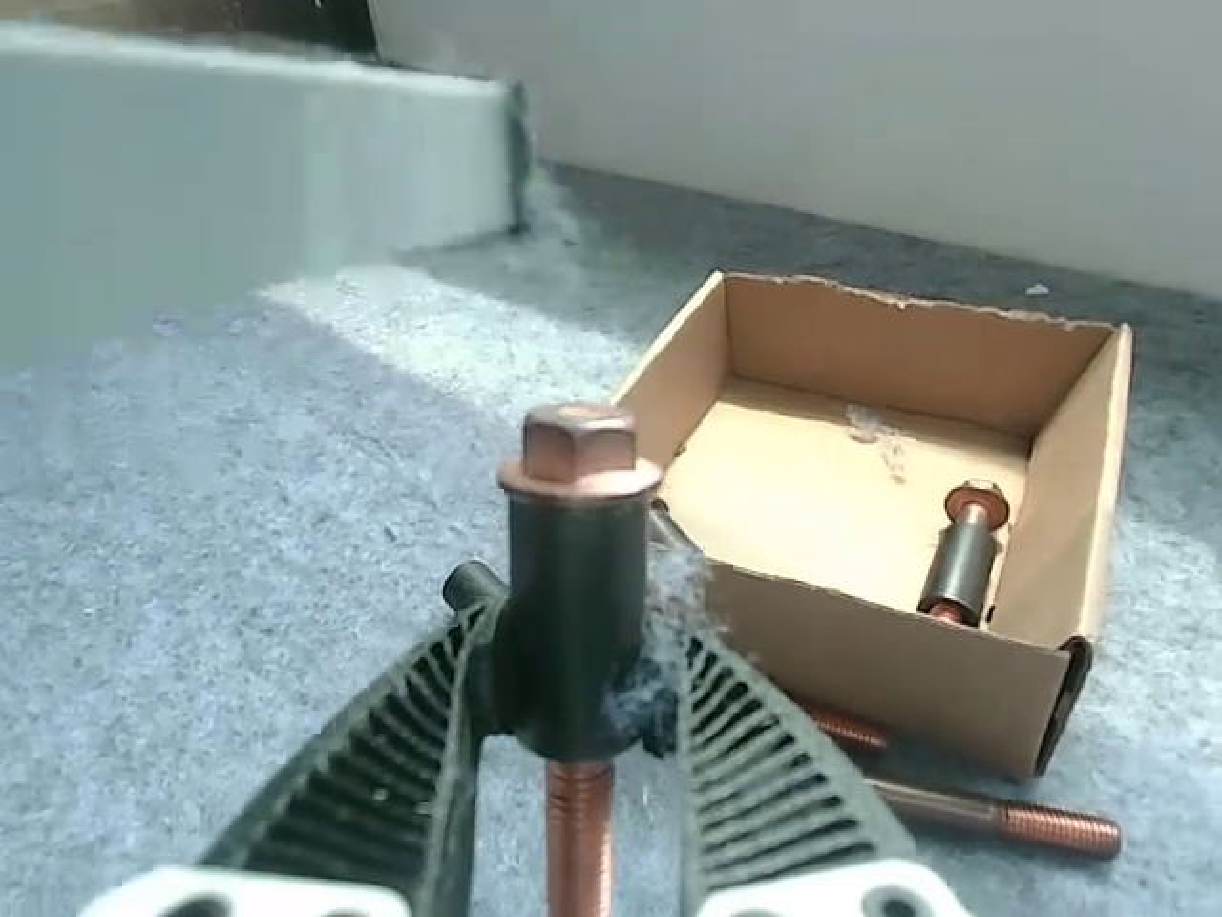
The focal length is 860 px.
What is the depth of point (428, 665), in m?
0.10
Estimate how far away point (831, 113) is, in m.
0.48
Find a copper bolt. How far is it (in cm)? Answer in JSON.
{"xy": [579, 788], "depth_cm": 11.2}
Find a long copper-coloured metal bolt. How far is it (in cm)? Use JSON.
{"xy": [1054, 830], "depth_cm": 20.8}
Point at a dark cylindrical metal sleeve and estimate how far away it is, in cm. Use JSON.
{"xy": [569, 639], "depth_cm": 10.6}
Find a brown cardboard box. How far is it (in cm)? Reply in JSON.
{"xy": [808, 497], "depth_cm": 31.5}
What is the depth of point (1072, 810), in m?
0.22
